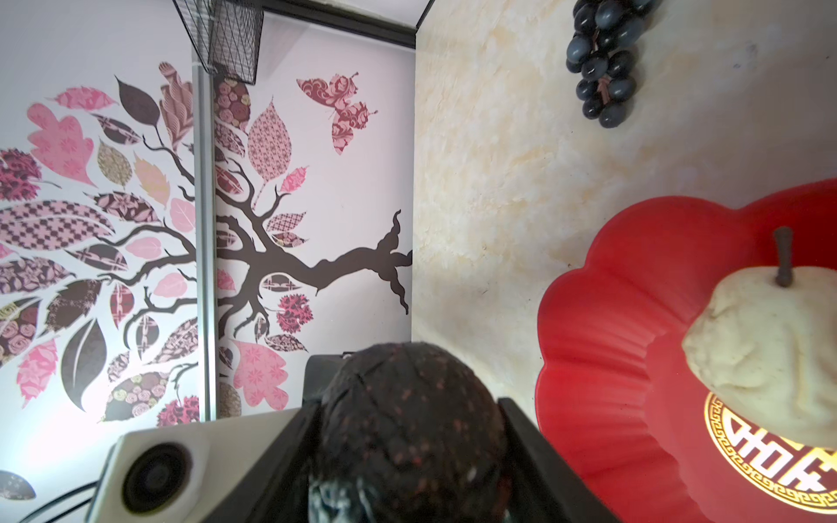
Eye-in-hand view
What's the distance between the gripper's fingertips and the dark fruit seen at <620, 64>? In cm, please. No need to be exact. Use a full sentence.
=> Right now, the dark fruit seen at <620, 64> is 28 cm from the gripper tips.
